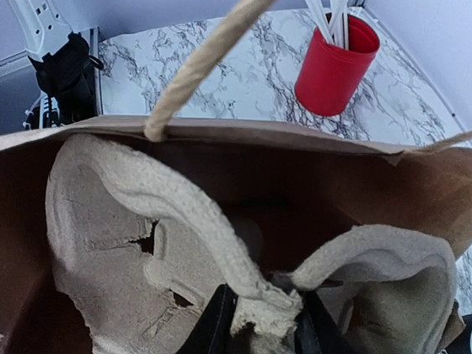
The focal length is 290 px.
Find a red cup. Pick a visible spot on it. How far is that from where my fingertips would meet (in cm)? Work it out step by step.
Where the fingertips would meet: pixel (264, 296), depth ~ 9.4 cm
Red cup: pixel (332, 72), depth ~ 42.1 cm
Forward = object depth - fingertip depth = 42.1 - 9.4 = 32.7 cm
Right of the fingertips ~ 10.7 cm
Down from the fingertips ~ -16.8 cm
Total distance = sqrt(forward**2 + right**2 + down**2) = sqrt(32.7**2 + 10.7**2 + (-16.8)**2) = 38.3 cm
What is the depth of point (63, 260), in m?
0.098
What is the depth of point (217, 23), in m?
0.605
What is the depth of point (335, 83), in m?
0.441
